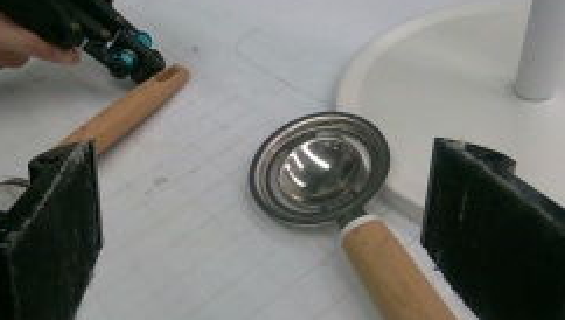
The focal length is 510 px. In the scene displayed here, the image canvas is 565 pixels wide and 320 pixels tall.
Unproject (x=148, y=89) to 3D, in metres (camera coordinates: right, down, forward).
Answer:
(-0.092, -0.048, 0.337)

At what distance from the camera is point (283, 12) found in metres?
0.419

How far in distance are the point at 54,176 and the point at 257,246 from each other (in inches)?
6.96

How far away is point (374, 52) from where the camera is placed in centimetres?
34.1

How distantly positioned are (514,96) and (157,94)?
0.706 feet

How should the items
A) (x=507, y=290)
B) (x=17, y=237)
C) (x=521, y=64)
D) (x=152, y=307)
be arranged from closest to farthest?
(x=17, y=237), (x=507, y=290), (x=152, y=307), (x=521, y=64)

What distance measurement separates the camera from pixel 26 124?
13.95 inches

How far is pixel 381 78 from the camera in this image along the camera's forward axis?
1.051 feet

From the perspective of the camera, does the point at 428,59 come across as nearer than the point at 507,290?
No

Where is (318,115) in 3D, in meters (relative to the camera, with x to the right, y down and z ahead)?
(0.019, -0.025, 0.290)

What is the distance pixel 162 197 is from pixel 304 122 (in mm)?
91

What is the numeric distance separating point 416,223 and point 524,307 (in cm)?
16.9

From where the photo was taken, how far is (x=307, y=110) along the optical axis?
323 millimetres

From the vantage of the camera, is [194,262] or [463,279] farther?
[194,262]

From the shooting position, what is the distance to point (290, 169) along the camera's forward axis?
0.273m

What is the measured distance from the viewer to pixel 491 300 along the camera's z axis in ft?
0.297

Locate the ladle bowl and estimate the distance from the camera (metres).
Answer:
(321, 164), 0.271 metres

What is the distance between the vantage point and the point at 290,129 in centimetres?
28.9
